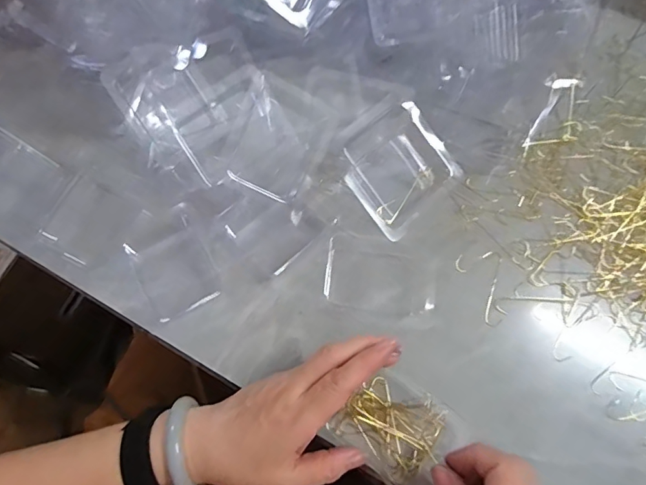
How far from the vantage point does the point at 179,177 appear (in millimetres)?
386

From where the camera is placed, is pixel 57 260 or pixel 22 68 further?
pixel 22 68

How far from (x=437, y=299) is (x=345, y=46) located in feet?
0.81

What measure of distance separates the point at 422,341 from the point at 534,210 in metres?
0.16

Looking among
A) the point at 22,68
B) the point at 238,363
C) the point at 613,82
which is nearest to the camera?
the point at 238,363

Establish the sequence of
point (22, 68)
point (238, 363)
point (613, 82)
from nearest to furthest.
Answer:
point (238, 363) → point (22, 68) → point (613, 82)

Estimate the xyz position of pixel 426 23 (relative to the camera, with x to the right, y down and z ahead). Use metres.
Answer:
(0.092, -0.198, 0.448)

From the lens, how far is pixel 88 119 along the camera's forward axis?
431 mm

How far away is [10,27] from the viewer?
1.333ft

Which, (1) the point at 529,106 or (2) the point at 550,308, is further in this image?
(1) the point at 529,106

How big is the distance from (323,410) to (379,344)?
0.179ft

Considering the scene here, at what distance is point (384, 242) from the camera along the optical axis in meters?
0.39

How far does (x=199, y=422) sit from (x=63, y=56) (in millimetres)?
355

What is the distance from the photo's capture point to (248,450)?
27.5 centimetres

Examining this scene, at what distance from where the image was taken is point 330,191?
0.41 metres

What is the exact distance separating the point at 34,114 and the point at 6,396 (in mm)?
504

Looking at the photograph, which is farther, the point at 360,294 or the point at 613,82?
the point at 613,82

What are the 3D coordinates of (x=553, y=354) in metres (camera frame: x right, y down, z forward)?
(0.178, 0.089, 0.370)

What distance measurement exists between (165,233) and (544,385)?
32.6cm

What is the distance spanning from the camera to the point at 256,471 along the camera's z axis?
0.900ft

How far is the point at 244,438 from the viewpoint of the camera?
0.28m

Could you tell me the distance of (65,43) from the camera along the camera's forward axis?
0.42 m

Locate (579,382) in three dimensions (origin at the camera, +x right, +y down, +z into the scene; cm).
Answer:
(19.5, 10.8, 36.3)
